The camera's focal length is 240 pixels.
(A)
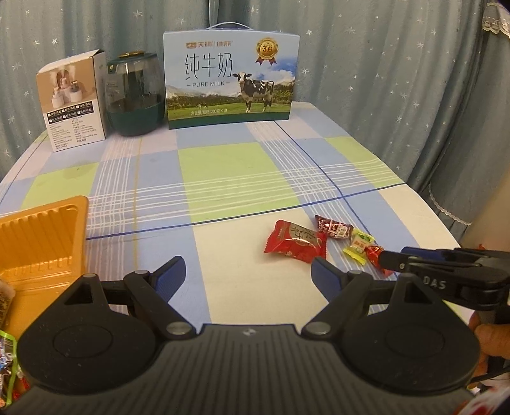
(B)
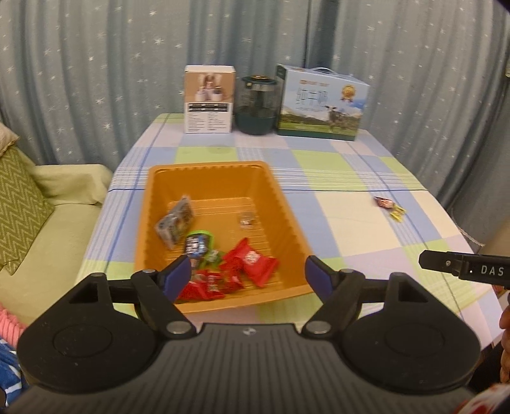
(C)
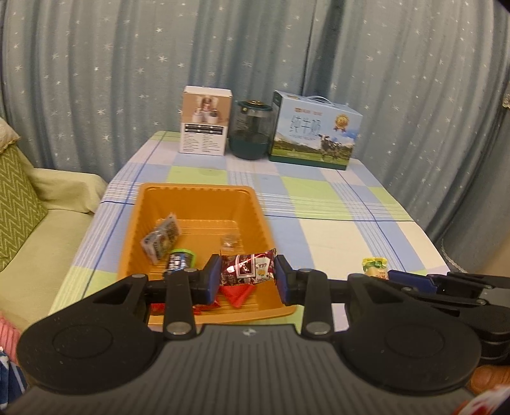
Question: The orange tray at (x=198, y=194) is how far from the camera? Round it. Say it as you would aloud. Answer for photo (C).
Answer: Forty-four centimetres.

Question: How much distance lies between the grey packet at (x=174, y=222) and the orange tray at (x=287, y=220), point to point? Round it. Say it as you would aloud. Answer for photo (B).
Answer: Sixteen centimetres.

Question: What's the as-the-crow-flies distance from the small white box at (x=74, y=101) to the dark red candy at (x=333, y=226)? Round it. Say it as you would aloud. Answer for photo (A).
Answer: Fifty-one centimetres.

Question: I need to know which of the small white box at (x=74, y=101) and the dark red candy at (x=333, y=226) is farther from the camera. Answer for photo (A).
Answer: The small white box.

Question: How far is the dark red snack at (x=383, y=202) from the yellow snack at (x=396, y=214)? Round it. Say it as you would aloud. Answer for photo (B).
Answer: Four centimetres.

